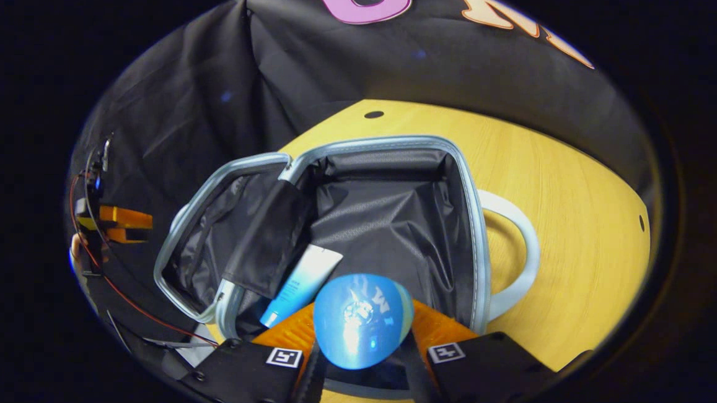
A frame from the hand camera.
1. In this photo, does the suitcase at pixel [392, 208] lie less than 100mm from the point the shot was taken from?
No
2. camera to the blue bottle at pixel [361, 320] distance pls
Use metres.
0.071m
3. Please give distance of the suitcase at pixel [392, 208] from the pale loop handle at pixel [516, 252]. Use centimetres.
18.5cm
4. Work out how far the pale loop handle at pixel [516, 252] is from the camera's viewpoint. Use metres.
0.194m
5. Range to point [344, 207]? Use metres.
0.275m
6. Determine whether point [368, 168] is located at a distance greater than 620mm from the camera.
No
